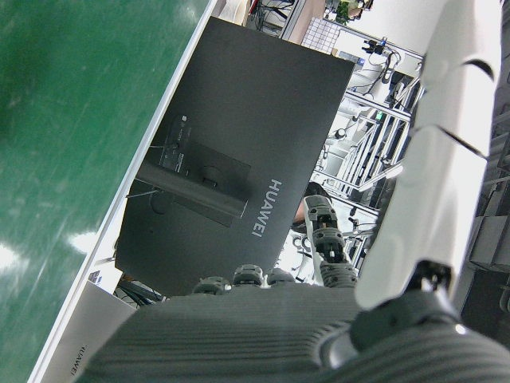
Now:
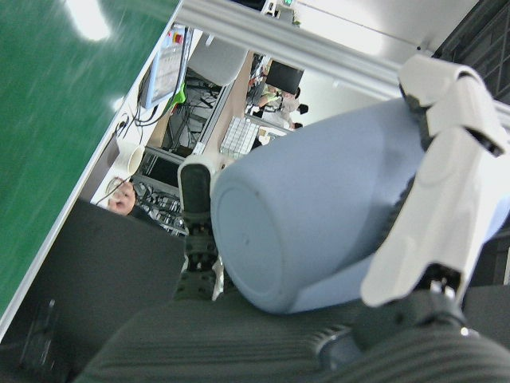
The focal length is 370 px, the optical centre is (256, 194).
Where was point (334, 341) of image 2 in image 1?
on the gripper
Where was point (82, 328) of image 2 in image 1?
[212, 141]
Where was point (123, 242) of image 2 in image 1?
[252, 55]
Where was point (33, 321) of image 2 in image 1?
[166, 136]
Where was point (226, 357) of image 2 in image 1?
on the gripper
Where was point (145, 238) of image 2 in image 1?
[275, 49]
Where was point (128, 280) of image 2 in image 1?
[257, 93]
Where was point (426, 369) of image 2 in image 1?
on the gripper
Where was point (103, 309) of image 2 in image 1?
[233, 123]
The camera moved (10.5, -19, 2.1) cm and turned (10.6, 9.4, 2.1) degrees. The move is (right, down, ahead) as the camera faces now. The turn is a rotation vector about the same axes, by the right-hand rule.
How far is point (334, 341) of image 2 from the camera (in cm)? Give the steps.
In image 1: it moves with the camera, so can't triangulate
Depth ≈ 8.6 cm
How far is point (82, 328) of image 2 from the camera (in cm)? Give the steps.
In image 1: (212, 141)
Lens distortion: small
Without the rotation = (212, 141) rotated by (-10.6, -9.4, -2.1) degrees = (148, 212)
Disparity in y = 212 − 328 = -116 px
Pixels from centre = 212 − 194 = 18 px
Depth = (focal length × move down − pixels from centre × move ahead) ÷ disparity = (370 × (-19) − 18 × 2.1) ÷ (-116) = (-7030 − 37.8) ÷ (-116) = -7067.8 ÷ (-116) = 60.9 cm
